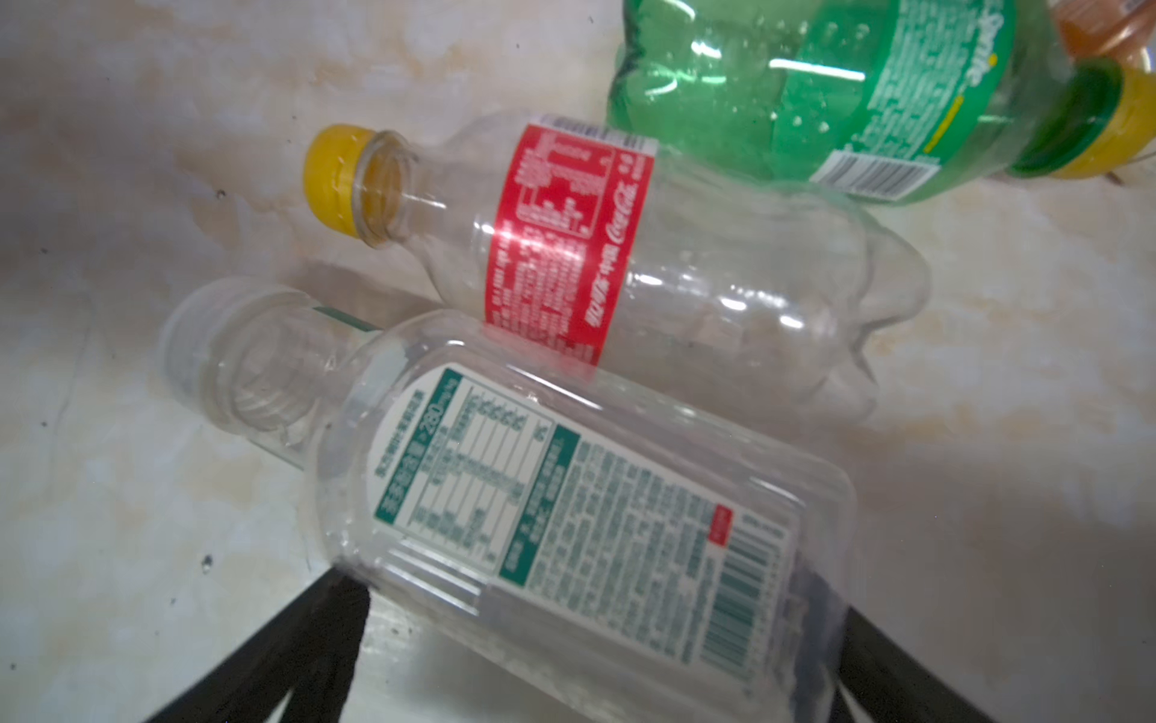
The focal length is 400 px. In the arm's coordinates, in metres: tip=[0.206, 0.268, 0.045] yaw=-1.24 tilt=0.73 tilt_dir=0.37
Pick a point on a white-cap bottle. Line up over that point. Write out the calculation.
White-cap bottle: at (563, 500)
Spot straight below the gripper: (556, 574)
Offset right in the image ≈ 0.003 m
Offset up in the image ≈ 0.017 m
Image right, in the arm's axes = (cos(yaw), sin(yaw)) = (cos(-1.24), sin(-1.24)) = (0.325, -0.946)
Image up, in the arm's axes = (-sin(yaw), cos(yaw)) = (0.946, 0.325)
Move = offset right × image right + offset up × image up = 0.003 × (0.325, -0.946) + 0.017 × (0.946, 0.325) = (0.017, 0.003) m
Target = tip + move = (0.206, 0.268) + (0.017, 0.003) = (0.223, 0.271) m
Distance to move = √(0.017² + 0.003²) = 0.017 m
Already lined up (within 0.02 m)? 0.017 < 0.02, so yes
